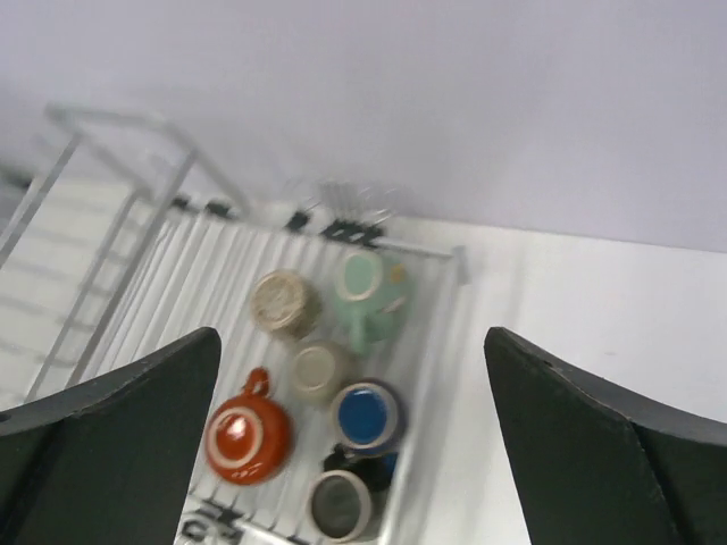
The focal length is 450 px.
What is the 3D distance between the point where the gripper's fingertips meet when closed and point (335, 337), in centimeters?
35.8

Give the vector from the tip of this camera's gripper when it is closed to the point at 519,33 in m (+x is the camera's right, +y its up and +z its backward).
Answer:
(0.105, 0.177, -0.136)

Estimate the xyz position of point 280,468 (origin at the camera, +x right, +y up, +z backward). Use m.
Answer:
(-0.075, -0.174, -0.401)

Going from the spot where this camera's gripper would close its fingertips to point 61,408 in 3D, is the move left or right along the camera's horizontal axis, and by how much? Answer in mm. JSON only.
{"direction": "left", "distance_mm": 52}

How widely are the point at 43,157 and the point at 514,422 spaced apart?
79.8 cm

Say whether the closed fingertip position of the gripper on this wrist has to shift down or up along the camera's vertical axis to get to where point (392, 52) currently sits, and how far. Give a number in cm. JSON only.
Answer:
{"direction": "up", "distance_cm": 18.5}

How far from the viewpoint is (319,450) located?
47.0 cm

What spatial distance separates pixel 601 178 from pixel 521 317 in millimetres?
159

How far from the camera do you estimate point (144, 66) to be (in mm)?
412

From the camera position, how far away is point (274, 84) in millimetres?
392

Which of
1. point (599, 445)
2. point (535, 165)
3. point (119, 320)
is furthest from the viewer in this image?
point (119, 320)

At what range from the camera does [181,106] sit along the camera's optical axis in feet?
1.503

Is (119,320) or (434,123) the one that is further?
(119,320)

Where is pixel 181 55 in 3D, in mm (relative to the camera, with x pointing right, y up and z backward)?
(-159, 193, -385)

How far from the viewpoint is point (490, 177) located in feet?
1.432

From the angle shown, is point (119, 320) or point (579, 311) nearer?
point (579, 311)

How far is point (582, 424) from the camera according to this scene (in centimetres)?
8.5

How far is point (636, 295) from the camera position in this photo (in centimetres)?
45.5

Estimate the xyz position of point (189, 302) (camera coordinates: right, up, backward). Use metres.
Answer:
(-0.227, -0.034, -0.578)

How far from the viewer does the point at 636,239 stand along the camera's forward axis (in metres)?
0.466

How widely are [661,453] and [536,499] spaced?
53mm

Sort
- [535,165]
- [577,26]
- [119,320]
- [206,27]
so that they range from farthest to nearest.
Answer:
[119,320]
[535,165]
[206,27]
[577,26]

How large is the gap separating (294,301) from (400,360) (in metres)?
0.133

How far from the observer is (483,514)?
0.414 m

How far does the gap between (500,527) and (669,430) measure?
407 millimetres

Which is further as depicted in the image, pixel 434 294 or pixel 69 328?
pixel 69 328

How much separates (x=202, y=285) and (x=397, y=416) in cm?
34.3
